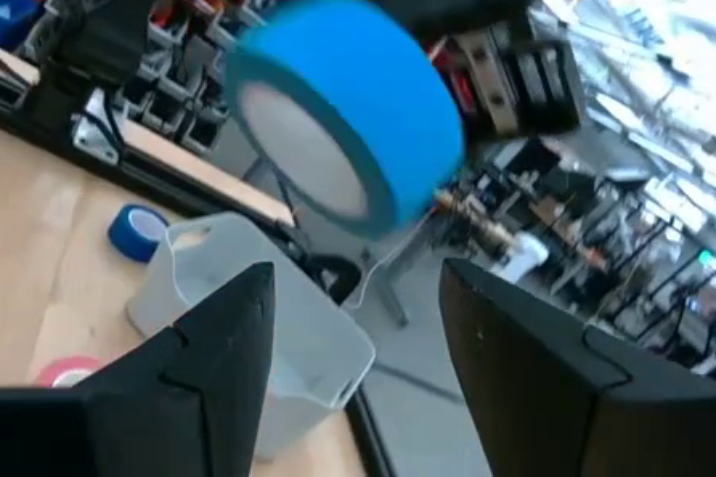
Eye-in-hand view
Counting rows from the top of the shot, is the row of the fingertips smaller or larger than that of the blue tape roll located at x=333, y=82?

larger

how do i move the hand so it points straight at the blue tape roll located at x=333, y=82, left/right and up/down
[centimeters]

left by 0.5 cm and up by 3.9 cm

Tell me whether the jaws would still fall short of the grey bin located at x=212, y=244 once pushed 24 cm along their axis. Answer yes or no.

yes

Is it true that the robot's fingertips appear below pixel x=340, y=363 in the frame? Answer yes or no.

no

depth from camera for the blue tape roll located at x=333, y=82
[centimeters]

10.6 cm

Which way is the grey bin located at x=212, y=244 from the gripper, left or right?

left

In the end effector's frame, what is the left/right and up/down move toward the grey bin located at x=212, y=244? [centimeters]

left by 10.4 cm and down by 17.3 cm

